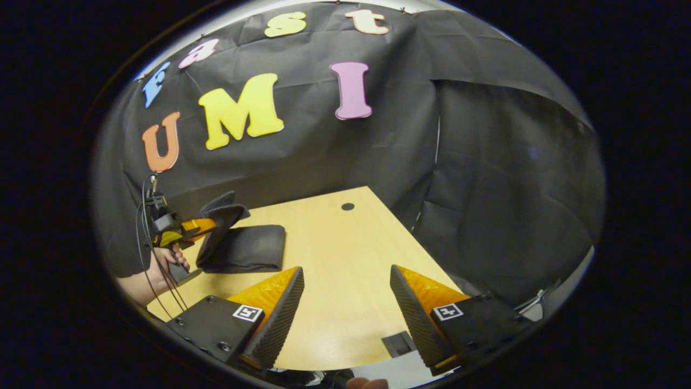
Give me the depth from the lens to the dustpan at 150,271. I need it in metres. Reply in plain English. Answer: This photo doesn't show any dustpan.
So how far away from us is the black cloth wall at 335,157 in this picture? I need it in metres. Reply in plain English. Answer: The camera is separated from the black cloth wall at 335,157 by 0.738 m.
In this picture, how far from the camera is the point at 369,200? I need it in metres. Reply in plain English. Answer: Relative to the camera, the point at 369,200 sits at a depth of 0.744 m.
